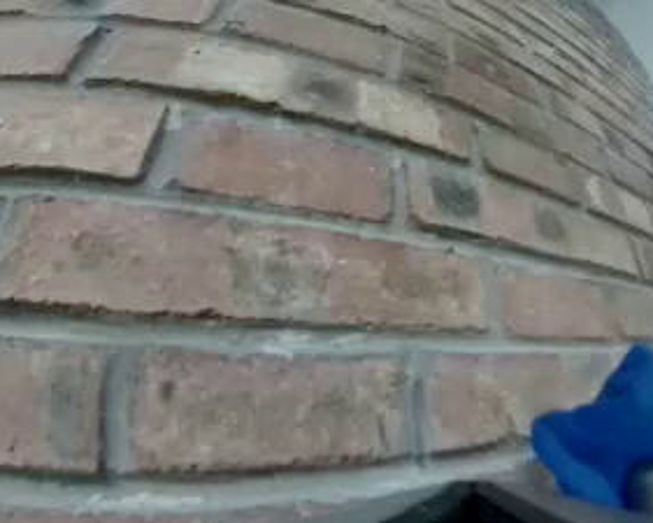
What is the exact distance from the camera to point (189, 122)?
0.19 meters

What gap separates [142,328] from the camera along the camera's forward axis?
14.5cm

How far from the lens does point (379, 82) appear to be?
243 mm

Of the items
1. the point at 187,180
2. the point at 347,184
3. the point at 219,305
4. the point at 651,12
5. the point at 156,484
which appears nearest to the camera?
the point at 156,484

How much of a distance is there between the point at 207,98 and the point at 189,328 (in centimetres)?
12.7

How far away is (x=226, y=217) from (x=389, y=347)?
9.9 cm

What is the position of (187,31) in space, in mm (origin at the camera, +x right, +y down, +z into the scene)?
(-97, -145, 216)

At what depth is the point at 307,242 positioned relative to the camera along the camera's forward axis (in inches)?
7.00

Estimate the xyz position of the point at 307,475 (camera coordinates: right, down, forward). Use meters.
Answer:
(-0.013, 0.088, 0.134)

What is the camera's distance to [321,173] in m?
0.20

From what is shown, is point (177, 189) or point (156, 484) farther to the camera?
point (177, 189)

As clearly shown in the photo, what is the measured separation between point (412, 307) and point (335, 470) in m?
0.09

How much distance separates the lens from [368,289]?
17.6cm

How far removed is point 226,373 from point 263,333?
0.02 meters

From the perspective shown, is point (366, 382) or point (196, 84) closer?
point (366, 382)

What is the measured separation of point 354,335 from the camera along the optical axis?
0.16 metres

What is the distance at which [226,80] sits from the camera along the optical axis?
207 mm

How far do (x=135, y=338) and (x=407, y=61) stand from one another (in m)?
0.27

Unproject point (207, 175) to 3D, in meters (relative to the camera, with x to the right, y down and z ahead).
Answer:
(-0.059, -0.042, 0.179)

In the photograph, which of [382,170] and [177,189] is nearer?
[177,189]

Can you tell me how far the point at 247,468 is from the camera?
0.429 feet

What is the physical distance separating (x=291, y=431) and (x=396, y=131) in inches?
7.44

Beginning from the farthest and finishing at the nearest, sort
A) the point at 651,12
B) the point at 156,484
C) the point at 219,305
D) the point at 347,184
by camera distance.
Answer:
the point at 651,12, the point at 347,184, the point at 219,305, the point at 156,484
